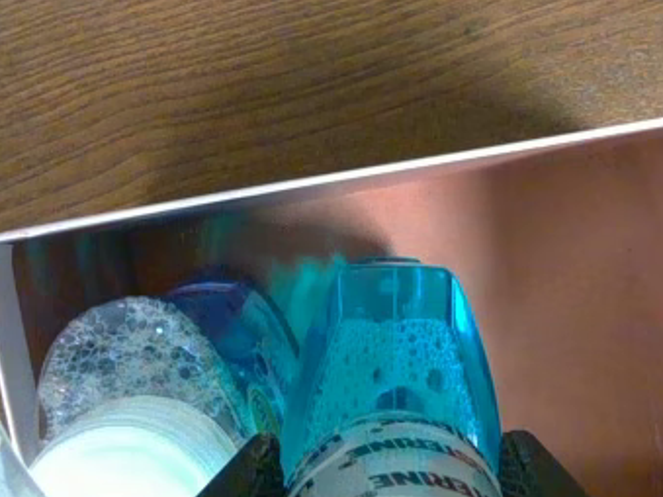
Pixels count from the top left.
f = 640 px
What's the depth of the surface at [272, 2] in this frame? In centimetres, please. 24.2 cm.
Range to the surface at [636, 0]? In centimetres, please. 23.1 cm.
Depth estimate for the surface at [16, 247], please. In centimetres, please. 16.8 cm.
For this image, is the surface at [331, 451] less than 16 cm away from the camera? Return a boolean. True
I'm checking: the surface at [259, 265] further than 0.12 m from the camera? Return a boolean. True
